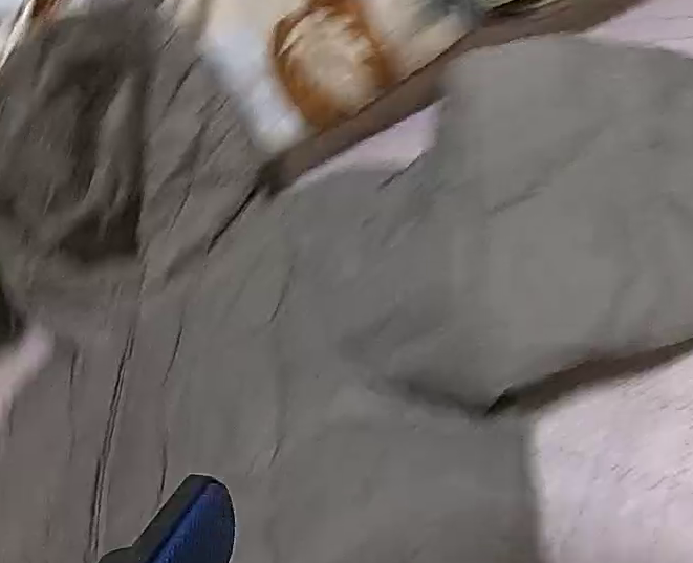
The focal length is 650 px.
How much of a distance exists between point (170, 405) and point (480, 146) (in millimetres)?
246

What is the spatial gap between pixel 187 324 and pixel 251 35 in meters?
0.26

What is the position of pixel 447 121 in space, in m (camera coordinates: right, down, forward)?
(0.049, -0.081, 0.315)

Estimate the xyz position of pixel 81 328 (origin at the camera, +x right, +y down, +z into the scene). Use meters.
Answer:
(-0.233, 0.039, 0.528)

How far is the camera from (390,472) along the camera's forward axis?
10.38 inches

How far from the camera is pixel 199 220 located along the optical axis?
494 mm

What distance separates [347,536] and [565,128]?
20.9 cm

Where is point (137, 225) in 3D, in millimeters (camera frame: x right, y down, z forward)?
(-189, -49, 560)

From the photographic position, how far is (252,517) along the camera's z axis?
290mm

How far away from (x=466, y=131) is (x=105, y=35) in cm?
32.7

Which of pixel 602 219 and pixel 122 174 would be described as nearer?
pixel 602 219

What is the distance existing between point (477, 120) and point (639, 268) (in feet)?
0.36

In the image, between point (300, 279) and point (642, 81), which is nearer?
point (642, 81)

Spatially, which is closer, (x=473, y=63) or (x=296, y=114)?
(x=473, y=63)

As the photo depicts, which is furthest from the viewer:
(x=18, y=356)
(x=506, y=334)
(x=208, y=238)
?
(x=18, y=356)

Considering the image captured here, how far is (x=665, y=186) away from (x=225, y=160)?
0.34 meters

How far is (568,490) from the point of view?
23.2 centimetres

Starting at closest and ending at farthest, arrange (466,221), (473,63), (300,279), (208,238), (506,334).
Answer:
(506,334), (466,221), (473,63), (300,279), (208,238)

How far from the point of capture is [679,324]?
23.3 cm

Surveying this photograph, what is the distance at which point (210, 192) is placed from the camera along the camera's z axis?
49.8 cm

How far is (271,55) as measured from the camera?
1.732ft

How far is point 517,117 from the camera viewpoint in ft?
0.97

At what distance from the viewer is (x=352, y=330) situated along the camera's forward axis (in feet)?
1.03
